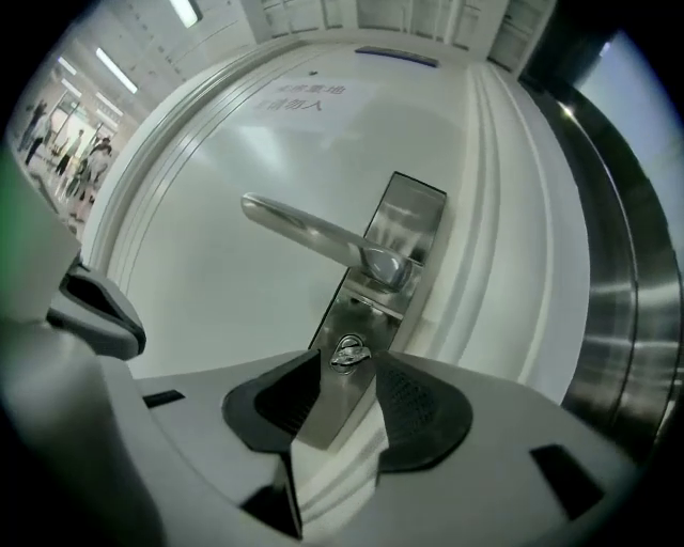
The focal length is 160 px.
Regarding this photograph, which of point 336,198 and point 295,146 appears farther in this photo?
point 295,146

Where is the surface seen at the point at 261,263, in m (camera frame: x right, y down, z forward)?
(-0.095, -0.010, 0.169)

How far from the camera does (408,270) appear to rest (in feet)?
0.32

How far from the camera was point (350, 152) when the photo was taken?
18.6 cm

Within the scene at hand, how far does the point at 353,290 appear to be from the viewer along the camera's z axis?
144mm

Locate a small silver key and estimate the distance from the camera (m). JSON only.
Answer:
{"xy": [348, 350], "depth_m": 0.137}

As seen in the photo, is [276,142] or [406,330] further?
[276,142]

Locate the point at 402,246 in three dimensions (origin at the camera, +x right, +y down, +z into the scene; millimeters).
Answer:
(56, -26, 152)

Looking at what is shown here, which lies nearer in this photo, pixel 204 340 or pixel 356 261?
pixel 356 261

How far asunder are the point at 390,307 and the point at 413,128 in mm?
265

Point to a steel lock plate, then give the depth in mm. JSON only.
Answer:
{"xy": [405, 219], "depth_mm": 158}

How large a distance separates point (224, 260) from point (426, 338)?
235mm

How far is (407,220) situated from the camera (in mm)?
157

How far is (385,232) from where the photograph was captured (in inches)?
6.19

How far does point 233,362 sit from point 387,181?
283 mm

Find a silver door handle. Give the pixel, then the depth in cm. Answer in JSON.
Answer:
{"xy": [311, 231], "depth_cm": 9.7}

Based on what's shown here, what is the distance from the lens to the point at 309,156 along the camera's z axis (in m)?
0.19

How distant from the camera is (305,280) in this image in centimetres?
16.3

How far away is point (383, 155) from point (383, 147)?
0.052 ft

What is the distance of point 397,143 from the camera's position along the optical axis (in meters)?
0.18
